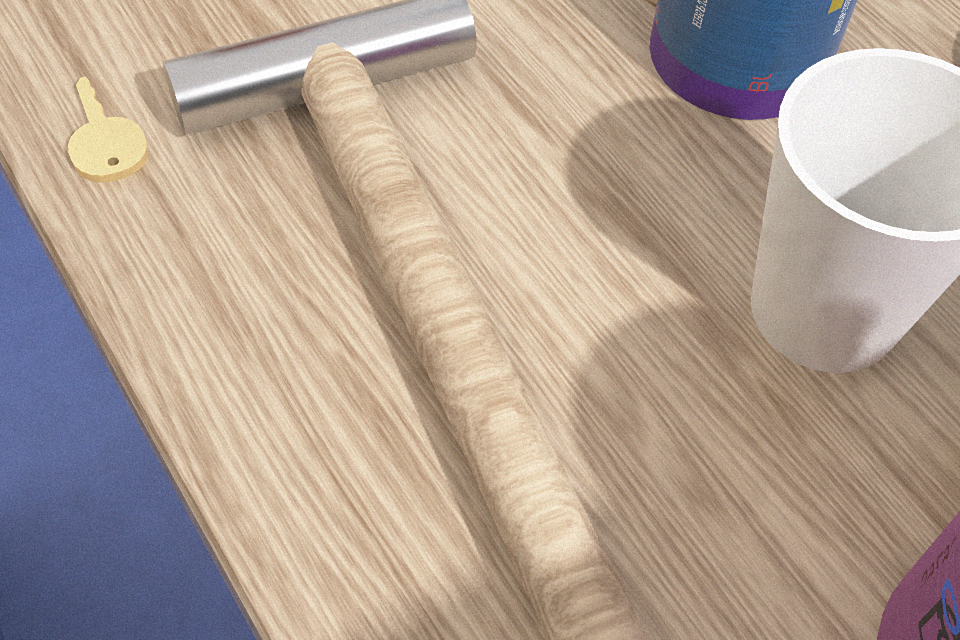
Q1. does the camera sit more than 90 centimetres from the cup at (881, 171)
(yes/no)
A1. No.

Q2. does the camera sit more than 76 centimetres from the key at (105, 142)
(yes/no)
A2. No.

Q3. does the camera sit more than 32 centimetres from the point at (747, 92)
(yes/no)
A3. Yes.

